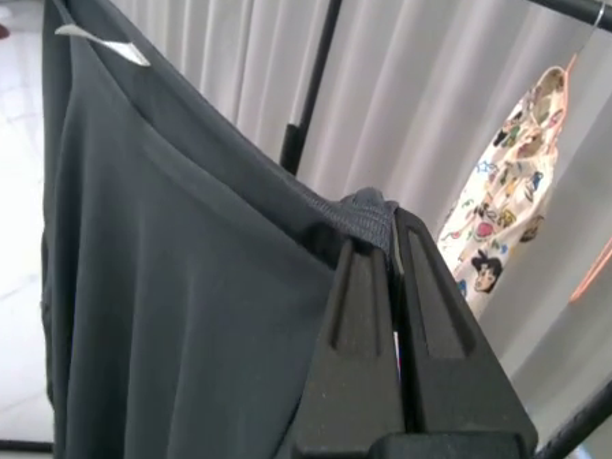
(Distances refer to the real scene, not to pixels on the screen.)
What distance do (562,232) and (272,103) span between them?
4.000 feet

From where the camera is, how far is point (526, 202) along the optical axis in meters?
0.438

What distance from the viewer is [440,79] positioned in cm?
129.6

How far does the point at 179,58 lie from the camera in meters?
2.358

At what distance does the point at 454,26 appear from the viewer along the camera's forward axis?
1.222 meters

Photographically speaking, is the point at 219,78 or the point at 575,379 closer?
the point at 575,379

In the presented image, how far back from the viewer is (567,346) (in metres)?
1.167

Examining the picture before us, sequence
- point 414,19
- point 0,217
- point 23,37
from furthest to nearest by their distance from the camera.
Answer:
point 23,37
point 0,217
point 414,19

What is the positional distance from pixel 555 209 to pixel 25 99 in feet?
7.583

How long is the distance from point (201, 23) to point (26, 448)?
6.118 feet

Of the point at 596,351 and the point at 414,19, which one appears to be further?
the point at 414,19

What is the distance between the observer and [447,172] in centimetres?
135.7

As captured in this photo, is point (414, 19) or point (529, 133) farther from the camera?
point (414, 19)

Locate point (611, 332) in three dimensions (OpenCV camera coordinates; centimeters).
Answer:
(79.3, 26.9, 107.4)

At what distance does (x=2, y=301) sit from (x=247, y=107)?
1172 millimetres

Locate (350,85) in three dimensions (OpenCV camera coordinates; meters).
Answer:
(0.156, -0.514, 1.562)

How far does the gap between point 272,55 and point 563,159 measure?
117.0cm

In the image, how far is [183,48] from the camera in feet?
7.669

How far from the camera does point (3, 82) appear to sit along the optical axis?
2.244 meters

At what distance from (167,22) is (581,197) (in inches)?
86.89

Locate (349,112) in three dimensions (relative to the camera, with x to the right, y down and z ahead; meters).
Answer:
(0.155, -0.426, 1.600)

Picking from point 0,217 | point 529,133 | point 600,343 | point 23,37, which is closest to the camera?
point 529,133

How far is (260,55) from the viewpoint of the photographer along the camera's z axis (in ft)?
6.008
